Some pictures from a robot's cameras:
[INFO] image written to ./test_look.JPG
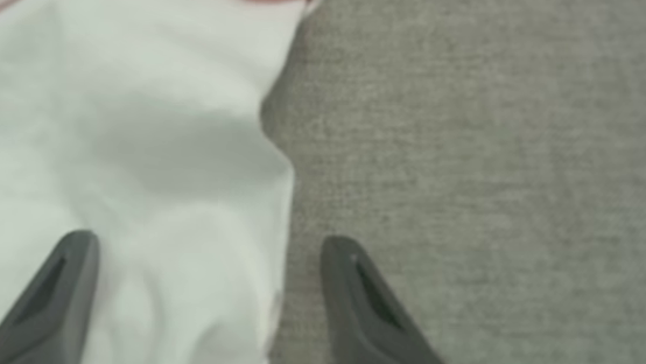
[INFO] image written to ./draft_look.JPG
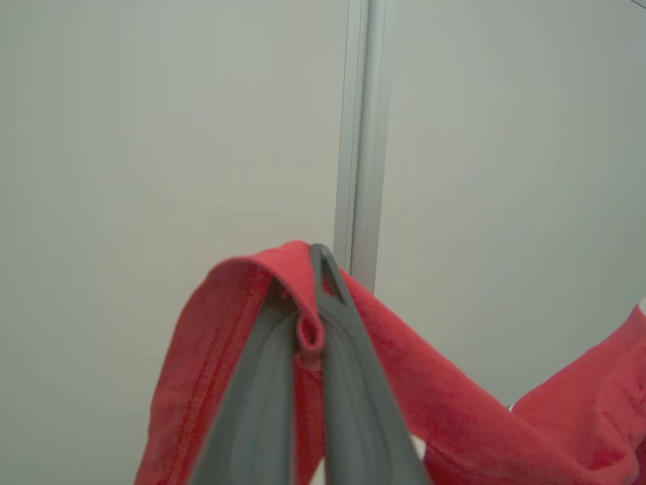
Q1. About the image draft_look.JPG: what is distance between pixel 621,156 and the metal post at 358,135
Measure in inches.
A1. 21.4

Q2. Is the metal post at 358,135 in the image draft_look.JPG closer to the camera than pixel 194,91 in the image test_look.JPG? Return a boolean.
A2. false

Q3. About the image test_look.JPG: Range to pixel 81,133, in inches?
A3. 3.8

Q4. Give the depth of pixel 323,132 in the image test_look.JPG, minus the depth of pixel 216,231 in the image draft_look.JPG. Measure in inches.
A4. -10.7

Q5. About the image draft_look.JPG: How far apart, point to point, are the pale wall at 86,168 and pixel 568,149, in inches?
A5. 28.4

